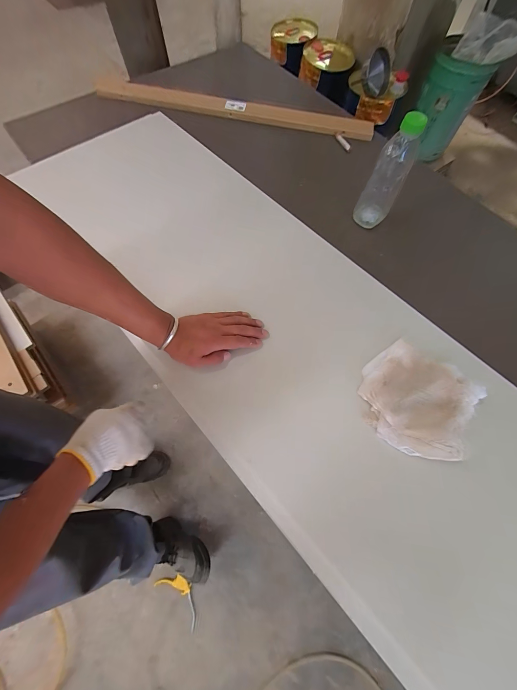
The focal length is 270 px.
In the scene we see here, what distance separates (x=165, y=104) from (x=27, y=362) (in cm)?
86.0

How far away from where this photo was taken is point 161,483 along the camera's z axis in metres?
0.990

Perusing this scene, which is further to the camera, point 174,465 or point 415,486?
point 174,465

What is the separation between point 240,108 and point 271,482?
0.983 meters

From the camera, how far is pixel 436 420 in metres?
0.423

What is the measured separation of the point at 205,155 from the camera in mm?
700

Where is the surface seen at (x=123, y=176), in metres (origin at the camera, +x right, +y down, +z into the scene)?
(-0.374, -0.464, 0.756)

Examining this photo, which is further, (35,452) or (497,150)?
(497,150)

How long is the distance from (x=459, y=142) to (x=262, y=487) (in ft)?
7.849

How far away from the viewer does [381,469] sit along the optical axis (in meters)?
0.403

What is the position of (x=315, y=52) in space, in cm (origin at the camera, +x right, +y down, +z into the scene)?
(29.0, -147.7, 138.0)

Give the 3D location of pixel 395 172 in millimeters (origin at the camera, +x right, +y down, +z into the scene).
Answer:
(272, -343, 545)

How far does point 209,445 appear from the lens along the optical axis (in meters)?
1.044

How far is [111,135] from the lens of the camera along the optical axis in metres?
0.735

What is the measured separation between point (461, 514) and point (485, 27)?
82.16 inches

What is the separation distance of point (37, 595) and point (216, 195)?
90.0 cm

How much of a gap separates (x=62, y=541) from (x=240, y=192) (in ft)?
2.953

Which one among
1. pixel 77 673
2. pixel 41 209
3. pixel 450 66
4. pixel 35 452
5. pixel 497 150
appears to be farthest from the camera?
pixel 497 150

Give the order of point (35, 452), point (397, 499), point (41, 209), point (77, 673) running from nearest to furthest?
point (41, 209) < point (397, 499) < point (35, 452) < point (77, 673)

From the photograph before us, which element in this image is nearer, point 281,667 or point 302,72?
point 281,667

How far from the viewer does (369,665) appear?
31.92 inches

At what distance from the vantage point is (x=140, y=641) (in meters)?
0.821

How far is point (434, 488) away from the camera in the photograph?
1.237ft
